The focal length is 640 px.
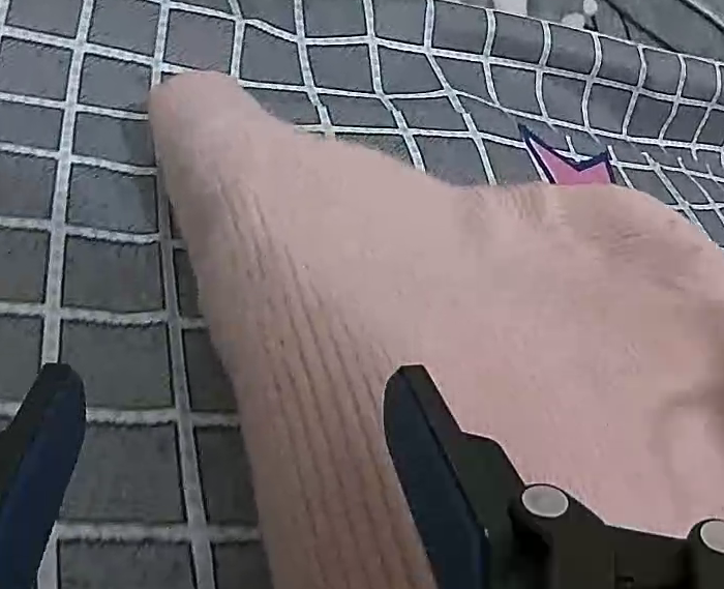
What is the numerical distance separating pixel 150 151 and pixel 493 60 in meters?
0.240

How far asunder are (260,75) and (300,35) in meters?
0.044

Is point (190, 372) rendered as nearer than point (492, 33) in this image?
Yes

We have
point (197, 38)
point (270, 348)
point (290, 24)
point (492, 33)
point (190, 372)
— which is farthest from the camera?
point (492, 33)

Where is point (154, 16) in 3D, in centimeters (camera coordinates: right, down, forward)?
(-10.4, -14.3, 29.3)

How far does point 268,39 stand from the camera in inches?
13.01

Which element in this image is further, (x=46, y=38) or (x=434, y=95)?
(x=434, y=95)

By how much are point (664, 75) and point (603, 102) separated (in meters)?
0.057

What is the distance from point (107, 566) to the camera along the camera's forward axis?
148mm

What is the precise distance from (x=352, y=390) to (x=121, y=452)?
0.267 feet

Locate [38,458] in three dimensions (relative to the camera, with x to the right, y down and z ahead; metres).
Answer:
(-0.047, 0.026, 0.085)

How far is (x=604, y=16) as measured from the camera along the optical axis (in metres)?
0.420

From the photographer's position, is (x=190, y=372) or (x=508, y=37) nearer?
(x=190, y=372)

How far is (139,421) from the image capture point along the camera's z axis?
0.181m

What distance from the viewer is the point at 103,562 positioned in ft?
0.488

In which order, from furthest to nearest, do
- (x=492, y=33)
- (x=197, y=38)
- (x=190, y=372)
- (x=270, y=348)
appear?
1. (x=492, y=33)
2. (x=197, y=38)
3. (x=190, y=372)
4. (x=270, y=348)

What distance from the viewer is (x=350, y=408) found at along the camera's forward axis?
13.0 centimetres

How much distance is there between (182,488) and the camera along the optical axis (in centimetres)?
17.2

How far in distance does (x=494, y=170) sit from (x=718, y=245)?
7.11 inches

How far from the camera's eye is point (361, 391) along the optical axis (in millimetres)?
133

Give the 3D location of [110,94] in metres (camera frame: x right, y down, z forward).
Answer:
(-0.116, -0.093, 0.269)

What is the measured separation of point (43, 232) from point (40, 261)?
0.045 ft

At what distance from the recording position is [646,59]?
16.21 inches
